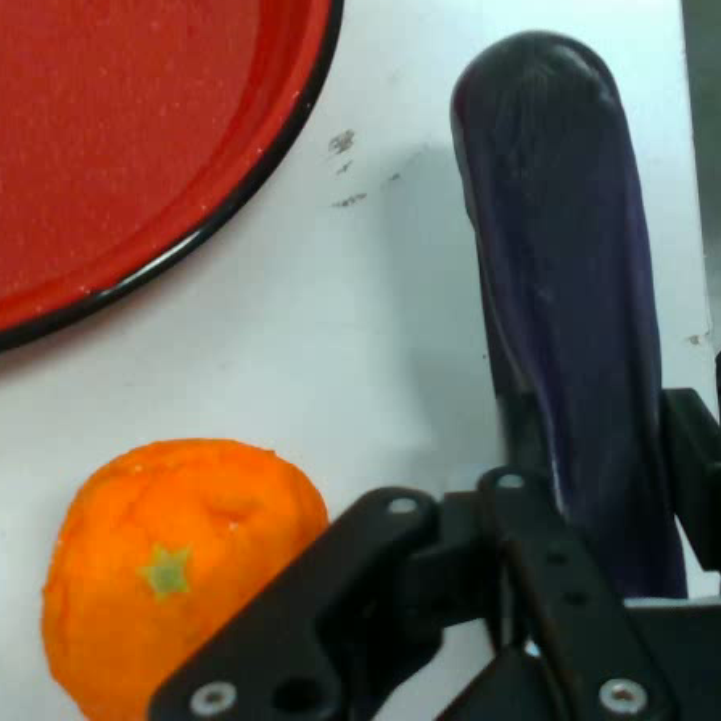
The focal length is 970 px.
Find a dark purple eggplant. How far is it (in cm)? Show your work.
Position in the image: (565, 303)
Endpoints: (486, 334), (653, 307)
Span in the image = √((653 - 486)² + (334 - 307)²) = 169 px
Real span ≈ 3.4 cm
Depth = focal length × real span / span in the image = 970 × 3.4 / 169 = 19.5 cm
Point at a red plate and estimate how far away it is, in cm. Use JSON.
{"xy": [92, 142], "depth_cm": 26.1}
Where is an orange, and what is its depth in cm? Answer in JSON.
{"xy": [177, 568], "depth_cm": 17.6}
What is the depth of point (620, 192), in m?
0.19
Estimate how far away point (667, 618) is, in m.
0.12
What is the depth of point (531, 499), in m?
0.14
